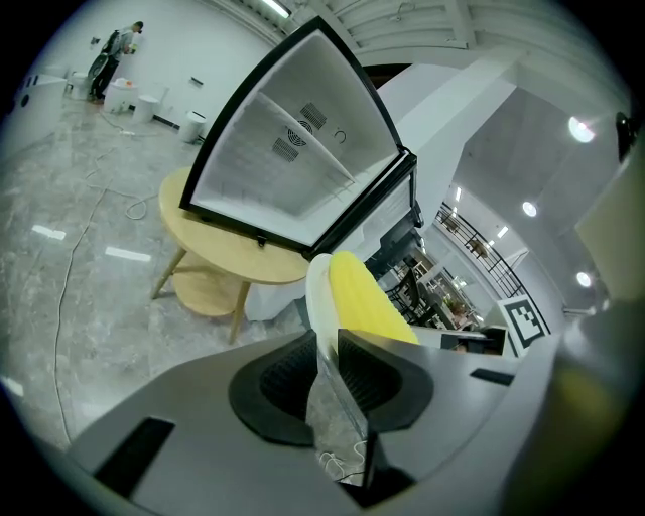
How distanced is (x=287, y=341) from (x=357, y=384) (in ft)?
0.172

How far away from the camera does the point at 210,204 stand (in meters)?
0.291

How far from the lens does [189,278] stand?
578 mm

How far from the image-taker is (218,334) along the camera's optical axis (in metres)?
0.741

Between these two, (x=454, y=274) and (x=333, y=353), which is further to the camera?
(x=454, y=274)

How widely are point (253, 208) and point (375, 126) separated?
427 millimetres

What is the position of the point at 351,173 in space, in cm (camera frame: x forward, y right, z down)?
(47.5, 9.1, -28.8)

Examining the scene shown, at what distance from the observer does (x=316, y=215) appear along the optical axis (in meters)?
0.543

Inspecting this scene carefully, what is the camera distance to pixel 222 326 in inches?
31.17

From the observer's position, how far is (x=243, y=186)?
0.454m

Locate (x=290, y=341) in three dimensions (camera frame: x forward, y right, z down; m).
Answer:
(0.080, -0.019, 0.047)

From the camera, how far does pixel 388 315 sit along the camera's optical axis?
119 millimetres

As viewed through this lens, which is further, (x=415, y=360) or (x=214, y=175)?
(x=214, y=175)

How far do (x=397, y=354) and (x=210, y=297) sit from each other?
796mm

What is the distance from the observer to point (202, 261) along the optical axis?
0.264 meters

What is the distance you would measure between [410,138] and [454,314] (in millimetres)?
2064

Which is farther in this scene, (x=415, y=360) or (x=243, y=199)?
(x=243, y=199)
